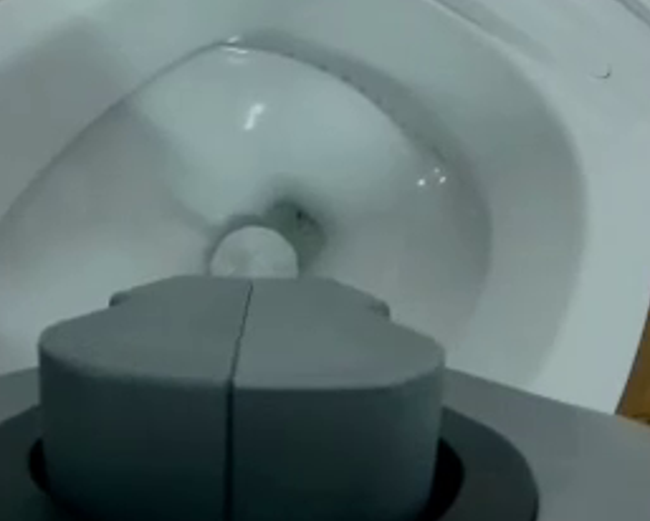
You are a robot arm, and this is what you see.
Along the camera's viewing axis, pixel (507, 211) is 24.3 centimetres out.
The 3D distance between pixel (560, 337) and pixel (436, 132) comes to 18.5 centimetres.
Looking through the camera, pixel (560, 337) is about 15.6 centimetres away.
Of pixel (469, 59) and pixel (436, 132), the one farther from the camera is pixel (436, 132).
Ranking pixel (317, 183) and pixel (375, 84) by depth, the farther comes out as pixel (317, 183).
